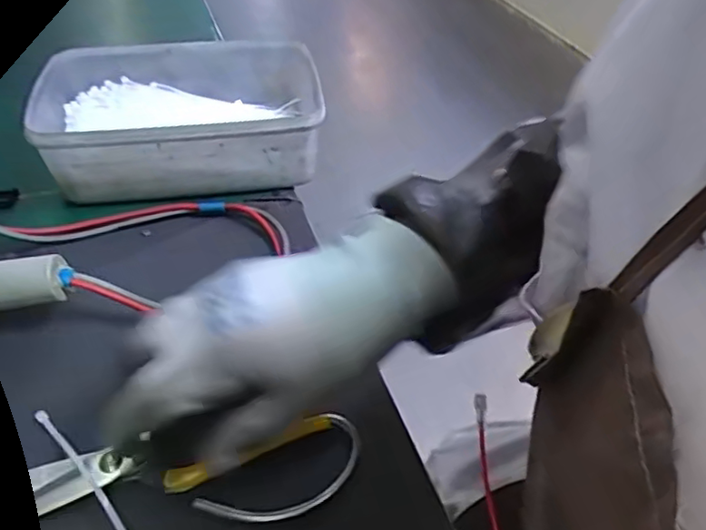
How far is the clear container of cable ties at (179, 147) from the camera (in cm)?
52.4
